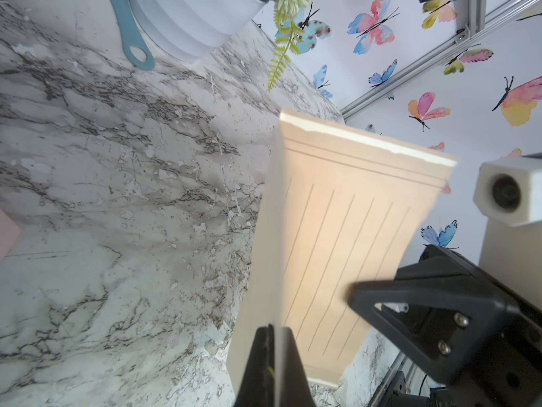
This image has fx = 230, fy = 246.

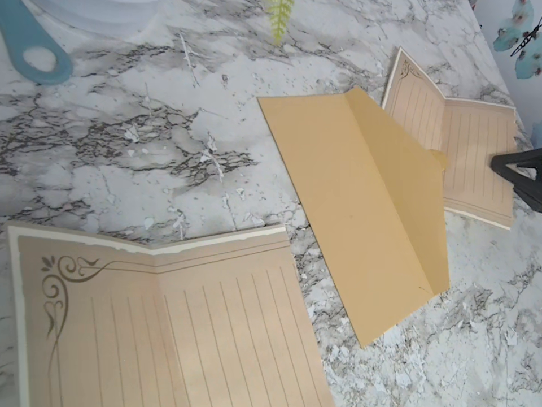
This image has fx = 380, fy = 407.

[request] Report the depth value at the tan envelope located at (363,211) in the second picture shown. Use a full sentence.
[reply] Along the camera's viewing axis, the tan envelope located at (363,211) in the second picture shown is 35.6 centimetres out.
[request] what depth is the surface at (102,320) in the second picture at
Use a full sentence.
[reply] The camera is separated from the surface at (102,320) in the second picture by 23.1 centimetres.
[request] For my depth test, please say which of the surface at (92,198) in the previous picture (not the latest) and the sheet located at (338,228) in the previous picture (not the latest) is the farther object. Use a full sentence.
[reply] As for the surface at (92,198) in the previous picture (not the latest) and the sheet located at (338,228) in the previous picture (not the latest), the farther away is the surface at (92,198) in the previous picture (not the latest).
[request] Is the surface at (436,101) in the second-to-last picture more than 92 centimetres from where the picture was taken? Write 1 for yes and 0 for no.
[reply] 0
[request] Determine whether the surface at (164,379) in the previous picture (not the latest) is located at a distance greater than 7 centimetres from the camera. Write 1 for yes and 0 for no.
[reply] 1
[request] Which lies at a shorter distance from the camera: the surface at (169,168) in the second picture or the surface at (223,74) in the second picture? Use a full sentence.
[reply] Of the surface at (223,74) in the second picture and the surface at (169,168) in the second picture, the one nearer the lens is the surface at (169,168) in the second picture.
